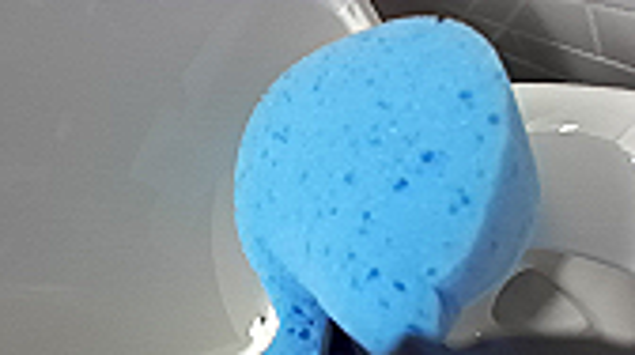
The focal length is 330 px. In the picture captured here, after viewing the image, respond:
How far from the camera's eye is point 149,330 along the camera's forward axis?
0.253 meters

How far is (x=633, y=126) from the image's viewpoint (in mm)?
164

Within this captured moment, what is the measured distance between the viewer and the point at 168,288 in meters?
0.250

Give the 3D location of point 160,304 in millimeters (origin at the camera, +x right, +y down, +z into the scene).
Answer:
(-113, 95, 251)

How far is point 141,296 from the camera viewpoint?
241 millimetres

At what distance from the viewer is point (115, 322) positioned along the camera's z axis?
23.6cm

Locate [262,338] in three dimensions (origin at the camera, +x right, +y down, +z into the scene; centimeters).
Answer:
(-4.1, 14.2, 29.5)

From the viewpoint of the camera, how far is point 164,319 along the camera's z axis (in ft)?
0.843

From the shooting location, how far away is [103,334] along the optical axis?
235mm

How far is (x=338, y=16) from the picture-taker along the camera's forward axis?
0.202 metres

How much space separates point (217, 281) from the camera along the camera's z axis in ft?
0.884
